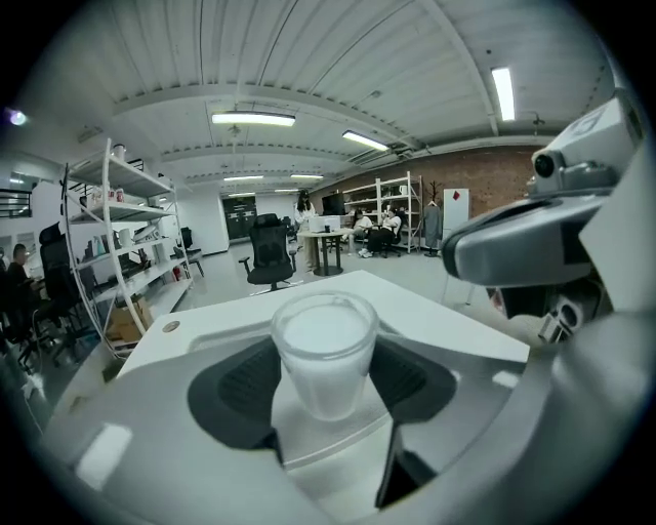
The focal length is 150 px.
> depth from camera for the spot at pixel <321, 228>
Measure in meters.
The depth is 1.780 m.
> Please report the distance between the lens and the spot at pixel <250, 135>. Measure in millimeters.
The depth is 1869 mm.
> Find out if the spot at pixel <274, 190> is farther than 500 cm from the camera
no
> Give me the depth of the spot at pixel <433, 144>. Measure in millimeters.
The spot at pixel <433, 144> sits about 2088 mm away.
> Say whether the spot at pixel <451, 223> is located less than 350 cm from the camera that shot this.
yes
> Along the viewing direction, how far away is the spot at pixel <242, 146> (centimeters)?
Maybe 210.2 cm.
